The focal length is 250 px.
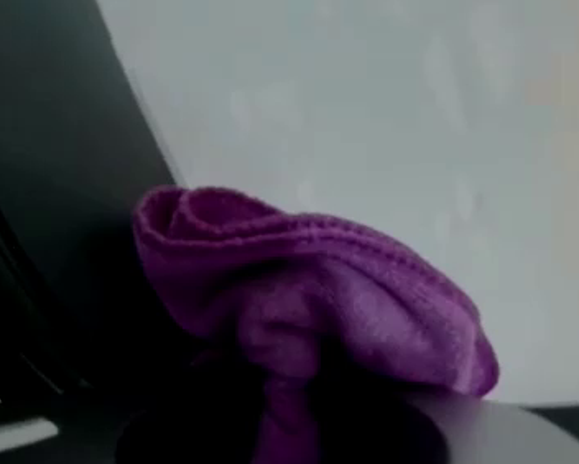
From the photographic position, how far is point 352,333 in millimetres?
80

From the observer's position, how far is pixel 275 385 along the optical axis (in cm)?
7.9

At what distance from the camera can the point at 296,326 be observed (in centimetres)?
8.5

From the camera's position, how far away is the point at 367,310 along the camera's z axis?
0.080 meters

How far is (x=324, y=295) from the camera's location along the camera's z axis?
8.2cm
